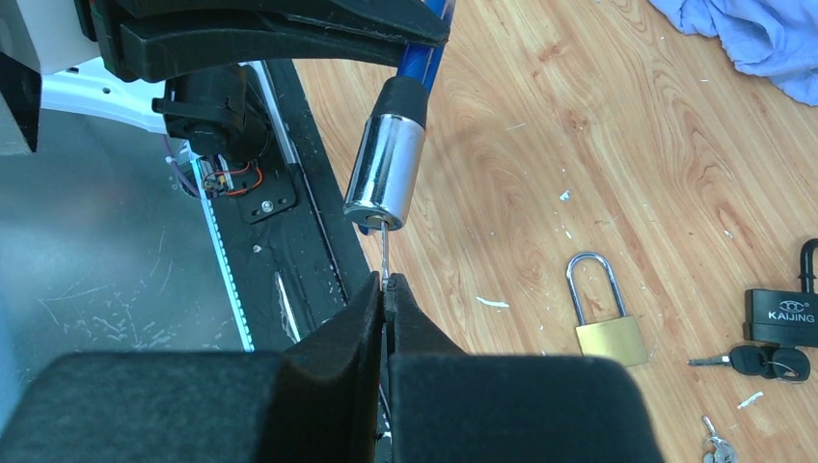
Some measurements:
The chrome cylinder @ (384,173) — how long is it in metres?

0.043

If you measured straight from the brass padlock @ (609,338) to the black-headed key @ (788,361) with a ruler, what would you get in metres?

0.148

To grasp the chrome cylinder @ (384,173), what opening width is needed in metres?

0.023

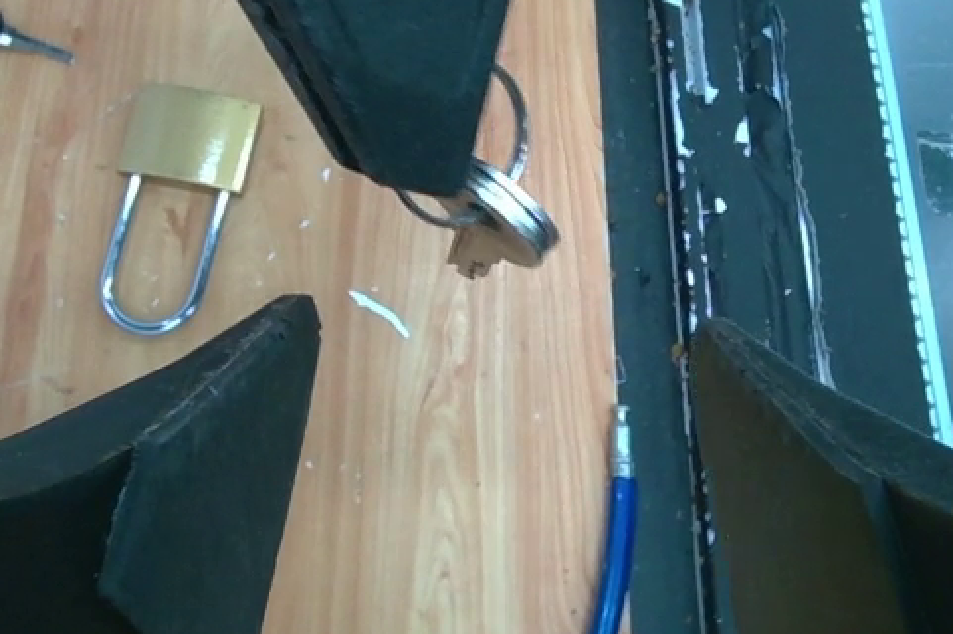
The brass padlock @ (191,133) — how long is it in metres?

0.114

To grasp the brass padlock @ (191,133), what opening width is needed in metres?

0.047

